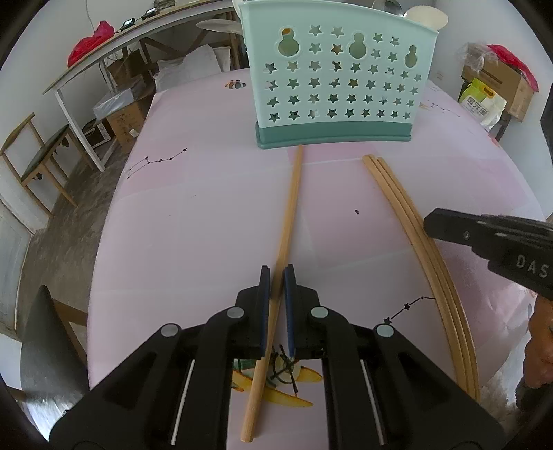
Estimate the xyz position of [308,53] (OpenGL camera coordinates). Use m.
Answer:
(0.025, 0.131, -0.127)

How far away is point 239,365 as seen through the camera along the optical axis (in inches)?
3.83

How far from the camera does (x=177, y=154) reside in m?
0.210

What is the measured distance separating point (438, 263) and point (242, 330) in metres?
0.142

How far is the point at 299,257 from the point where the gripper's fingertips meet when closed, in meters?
0.020

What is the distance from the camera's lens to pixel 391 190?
0.164 m

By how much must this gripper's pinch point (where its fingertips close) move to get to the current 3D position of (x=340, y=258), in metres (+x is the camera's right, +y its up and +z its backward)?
(0.042, 0.010, -0.005)

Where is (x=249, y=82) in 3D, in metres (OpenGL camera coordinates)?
(-0.049, 0.244, -0.316)

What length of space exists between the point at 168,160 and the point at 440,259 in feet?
0.907

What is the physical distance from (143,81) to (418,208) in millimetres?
1501

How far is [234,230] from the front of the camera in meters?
0.152

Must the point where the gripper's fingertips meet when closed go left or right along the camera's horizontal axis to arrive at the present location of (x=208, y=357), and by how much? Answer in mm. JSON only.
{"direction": "left", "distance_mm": 21}

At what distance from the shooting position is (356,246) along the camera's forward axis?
5.49 inches

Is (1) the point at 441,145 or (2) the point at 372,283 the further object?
(1) the point at 441,145

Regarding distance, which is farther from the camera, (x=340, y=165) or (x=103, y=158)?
(x=103, y=158)

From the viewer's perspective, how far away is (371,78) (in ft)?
0.484

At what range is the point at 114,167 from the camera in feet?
3.224

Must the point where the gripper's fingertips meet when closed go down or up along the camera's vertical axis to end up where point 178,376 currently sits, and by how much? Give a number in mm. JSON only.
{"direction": "down", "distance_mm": 17}

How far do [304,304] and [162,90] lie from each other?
1.340m

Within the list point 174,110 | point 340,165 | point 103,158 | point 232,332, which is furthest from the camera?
point 103,158

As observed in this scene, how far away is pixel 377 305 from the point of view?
116mm

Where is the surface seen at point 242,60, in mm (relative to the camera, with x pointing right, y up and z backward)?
(-253, 1157, -1202)

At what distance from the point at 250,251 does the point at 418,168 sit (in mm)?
184

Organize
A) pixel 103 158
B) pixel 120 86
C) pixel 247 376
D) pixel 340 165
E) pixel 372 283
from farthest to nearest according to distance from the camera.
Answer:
pixel 103 158 > pixel 120 86 > pixel 340 165 > pixel 372 283 > pixel 247 376

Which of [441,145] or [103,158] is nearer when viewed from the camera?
[441,145]

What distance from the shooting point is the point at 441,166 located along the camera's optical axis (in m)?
0.182

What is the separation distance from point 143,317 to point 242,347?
0.102 meters
